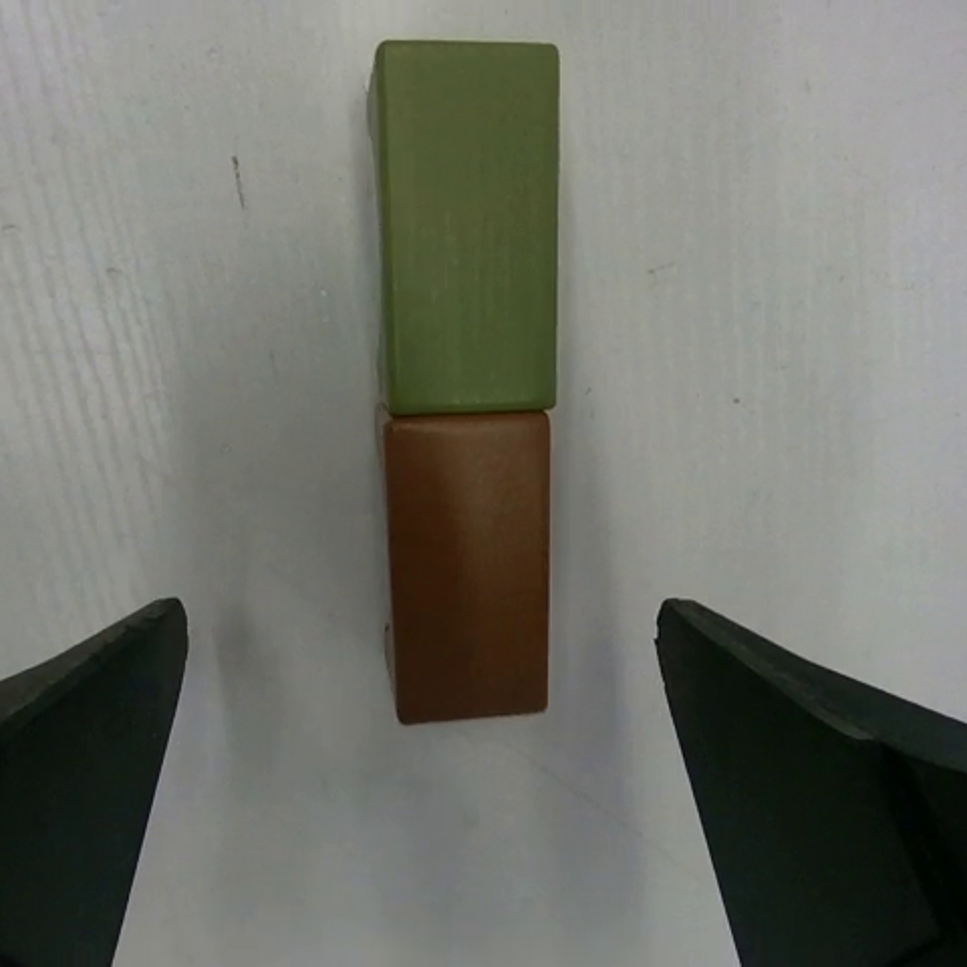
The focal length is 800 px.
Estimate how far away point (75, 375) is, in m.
0.154
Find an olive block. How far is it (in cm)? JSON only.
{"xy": [468, 222], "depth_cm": 13.0}
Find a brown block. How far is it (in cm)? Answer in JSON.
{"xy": [466, 565], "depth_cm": 14.2}
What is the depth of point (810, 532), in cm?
17.9
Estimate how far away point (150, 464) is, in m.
0.160
